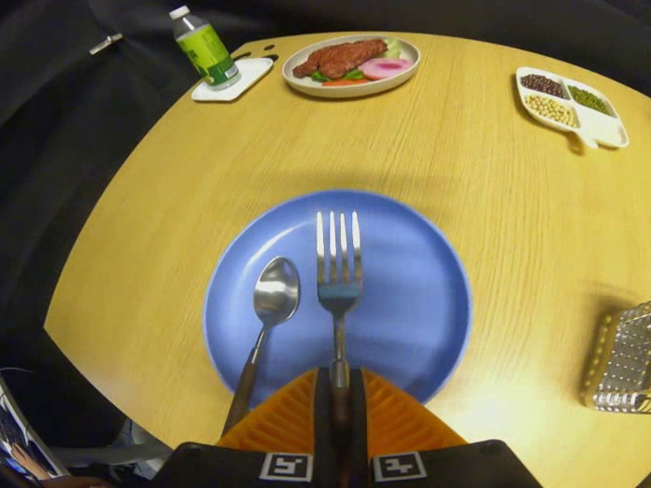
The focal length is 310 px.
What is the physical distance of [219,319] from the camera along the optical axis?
0.777 feet

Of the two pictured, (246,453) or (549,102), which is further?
(549,102)

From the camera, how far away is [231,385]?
20.1 centimetres

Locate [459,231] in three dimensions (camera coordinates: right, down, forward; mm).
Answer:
(113, -13, 243)

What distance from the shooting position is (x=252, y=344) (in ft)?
0.77

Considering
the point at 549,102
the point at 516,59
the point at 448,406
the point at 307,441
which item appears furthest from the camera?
the point at 516,59

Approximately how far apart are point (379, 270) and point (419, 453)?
0.599 ft

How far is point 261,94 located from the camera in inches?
16.87

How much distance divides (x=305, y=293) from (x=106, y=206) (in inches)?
15.63

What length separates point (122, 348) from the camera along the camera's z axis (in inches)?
10.92

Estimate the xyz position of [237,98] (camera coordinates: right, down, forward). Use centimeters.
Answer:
(-14.9, -27.8, 44.2)

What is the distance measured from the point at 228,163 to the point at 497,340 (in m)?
0.36

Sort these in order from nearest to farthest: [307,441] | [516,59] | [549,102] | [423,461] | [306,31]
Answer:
[423,461] → [307,441] → [549,102] → [516,59] → [306,31]

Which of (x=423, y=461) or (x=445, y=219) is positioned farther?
(x=445, y=219)

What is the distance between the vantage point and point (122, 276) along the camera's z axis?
324mm

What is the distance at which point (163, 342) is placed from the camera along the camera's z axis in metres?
0.27

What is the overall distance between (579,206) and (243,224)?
340 mm

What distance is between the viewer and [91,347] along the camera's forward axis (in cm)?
29.2

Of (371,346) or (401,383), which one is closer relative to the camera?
(401,383)

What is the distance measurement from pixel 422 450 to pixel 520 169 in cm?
29.7

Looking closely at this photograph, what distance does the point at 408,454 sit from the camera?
0.06 meters

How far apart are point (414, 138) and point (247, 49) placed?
57.5 cm

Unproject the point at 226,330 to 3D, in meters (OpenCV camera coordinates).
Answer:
(-0.083, 0.081, 0.235)
